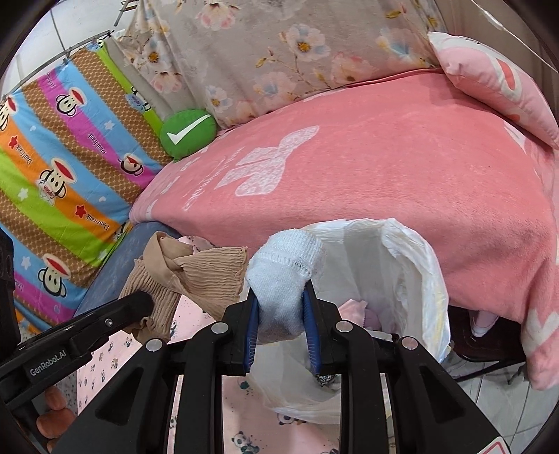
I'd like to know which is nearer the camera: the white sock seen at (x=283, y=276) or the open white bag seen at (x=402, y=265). The white sock
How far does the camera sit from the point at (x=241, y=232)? 44.2 centimeters
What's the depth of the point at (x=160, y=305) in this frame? 13.0 centimeters
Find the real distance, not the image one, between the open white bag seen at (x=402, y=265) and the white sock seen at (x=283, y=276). 19.3 centimeters
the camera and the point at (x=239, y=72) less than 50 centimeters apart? No
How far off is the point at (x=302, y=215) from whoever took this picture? 32.0 centimeters
